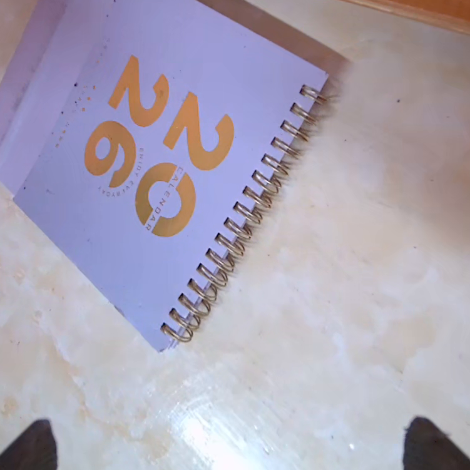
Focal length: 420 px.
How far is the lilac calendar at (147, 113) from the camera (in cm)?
21.7
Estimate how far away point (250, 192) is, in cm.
19.8
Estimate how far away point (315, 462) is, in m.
0.188
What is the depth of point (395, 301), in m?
0.181
